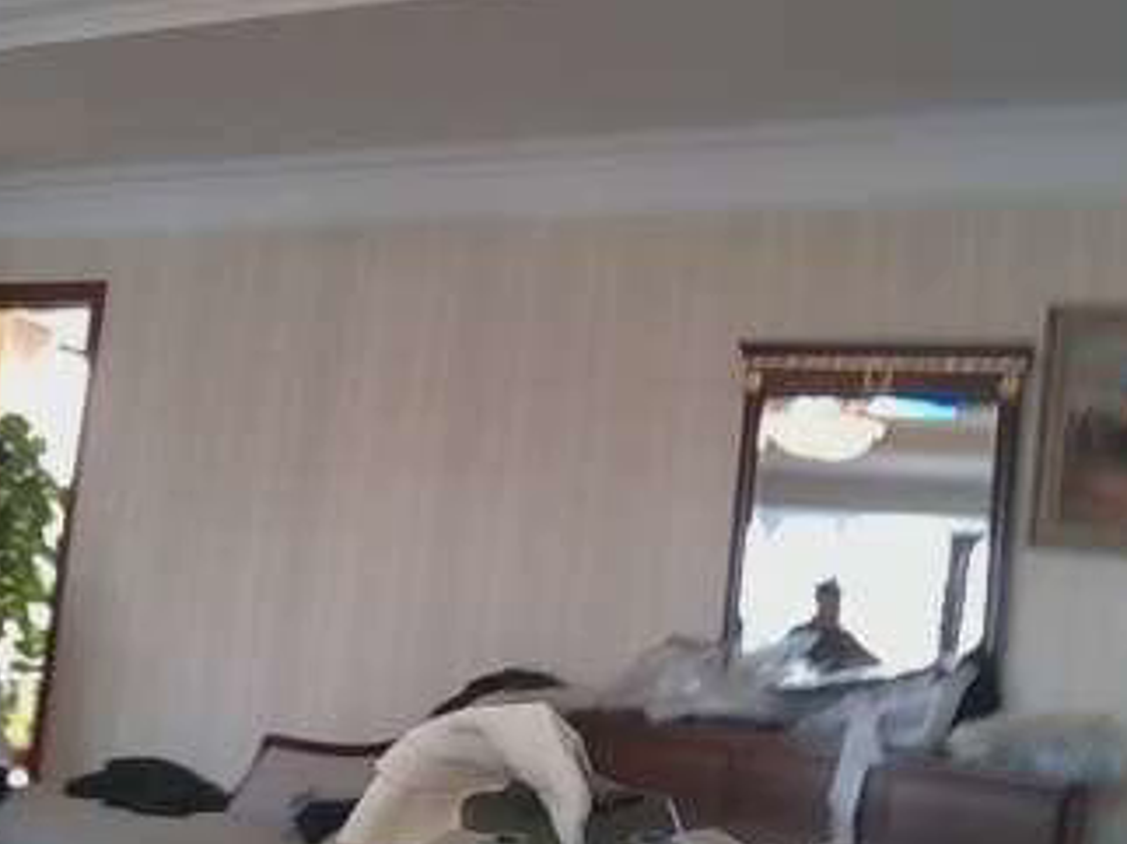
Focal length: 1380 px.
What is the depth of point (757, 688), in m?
3.280
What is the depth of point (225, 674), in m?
4.461
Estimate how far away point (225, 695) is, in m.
4.449
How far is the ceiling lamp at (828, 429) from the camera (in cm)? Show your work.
True size: about 31.0 cm
Edges: (764, 429), (883, 429)
Size in pixels = 883 - 764 = 119 px
Distance = focal length * true size / size in pixels = 1380 * 31.0 / 119 = 359.5 cm
